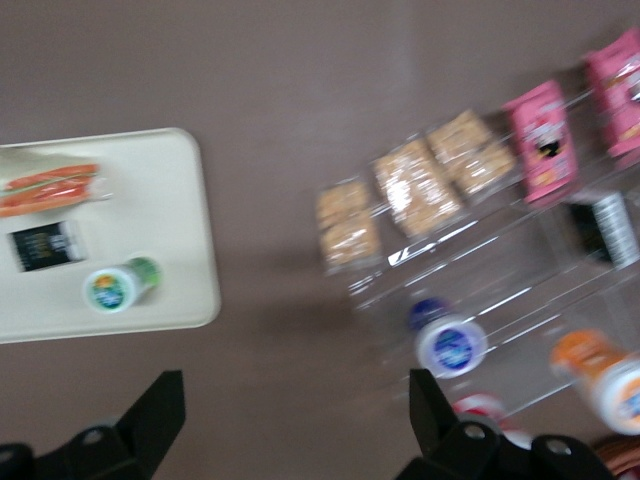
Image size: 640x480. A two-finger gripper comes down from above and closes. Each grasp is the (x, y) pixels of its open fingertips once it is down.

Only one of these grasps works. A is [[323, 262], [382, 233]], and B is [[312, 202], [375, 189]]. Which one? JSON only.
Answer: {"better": "A", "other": "slips"}

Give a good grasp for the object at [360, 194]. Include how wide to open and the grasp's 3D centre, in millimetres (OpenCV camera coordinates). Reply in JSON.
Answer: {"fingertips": [[314, 229], [380, 221]], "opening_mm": 83, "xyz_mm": [29, -19, 485]}

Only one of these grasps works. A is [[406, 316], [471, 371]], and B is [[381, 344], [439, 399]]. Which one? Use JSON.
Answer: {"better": "A", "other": "misses"}

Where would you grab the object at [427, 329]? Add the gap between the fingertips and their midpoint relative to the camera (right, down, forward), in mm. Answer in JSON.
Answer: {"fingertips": [[411, 360], [478, 314]], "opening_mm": 81, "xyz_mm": [121, 98, 388]}

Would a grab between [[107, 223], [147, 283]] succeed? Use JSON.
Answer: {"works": false, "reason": "finger_hits_object"}

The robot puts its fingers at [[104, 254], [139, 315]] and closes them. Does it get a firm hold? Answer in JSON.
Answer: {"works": true}

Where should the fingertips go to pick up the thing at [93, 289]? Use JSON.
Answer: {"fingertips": [[108, 258], [137, 310]]}

